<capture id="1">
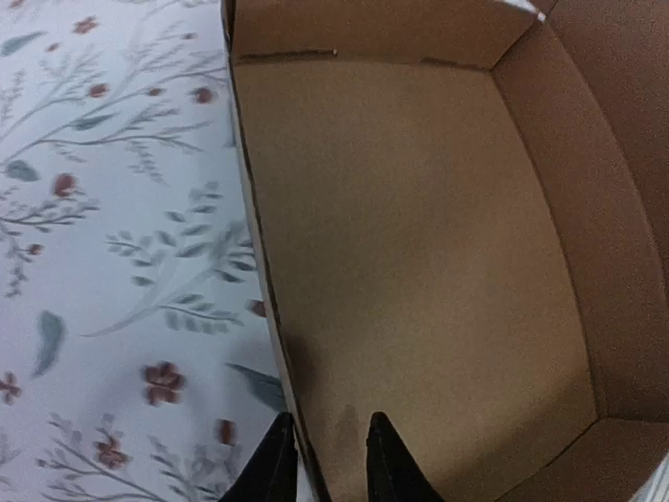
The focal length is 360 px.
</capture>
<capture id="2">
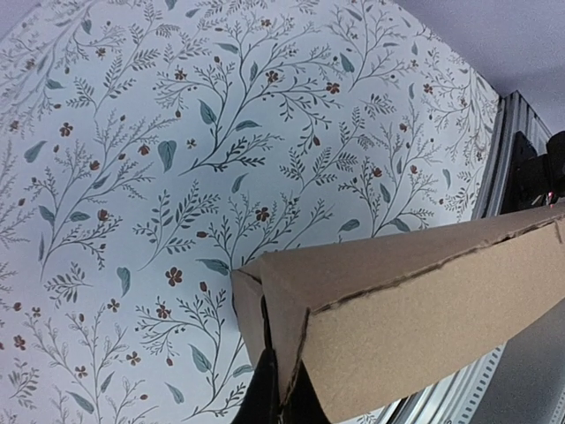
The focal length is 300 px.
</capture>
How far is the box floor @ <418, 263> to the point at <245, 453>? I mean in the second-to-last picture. 0.104 m.
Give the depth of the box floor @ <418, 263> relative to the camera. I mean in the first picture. 0.148 m.
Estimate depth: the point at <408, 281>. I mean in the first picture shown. 0.144 m.
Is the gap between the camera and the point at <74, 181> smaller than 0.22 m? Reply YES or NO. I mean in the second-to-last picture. YES.
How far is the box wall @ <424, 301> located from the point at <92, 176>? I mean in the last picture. 0.302 m.
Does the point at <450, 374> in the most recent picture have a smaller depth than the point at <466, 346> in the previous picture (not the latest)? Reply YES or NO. YES.
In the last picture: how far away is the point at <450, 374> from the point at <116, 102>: 0.367 m.
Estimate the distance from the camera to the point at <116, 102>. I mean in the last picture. 0.283 m.
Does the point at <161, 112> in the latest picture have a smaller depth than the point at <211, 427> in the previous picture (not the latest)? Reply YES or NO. NO.
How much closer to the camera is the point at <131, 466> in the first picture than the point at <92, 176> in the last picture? 0.165 m.
